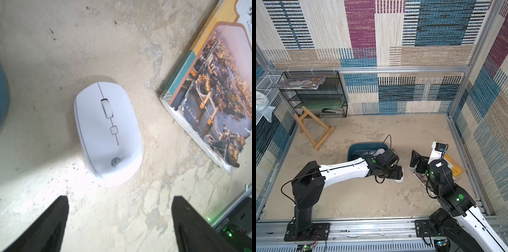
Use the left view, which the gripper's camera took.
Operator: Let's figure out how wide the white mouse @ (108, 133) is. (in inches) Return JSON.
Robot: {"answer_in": 2.2}
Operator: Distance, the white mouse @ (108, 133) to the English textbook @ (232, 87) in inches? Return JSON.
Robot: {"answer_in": 8.2}
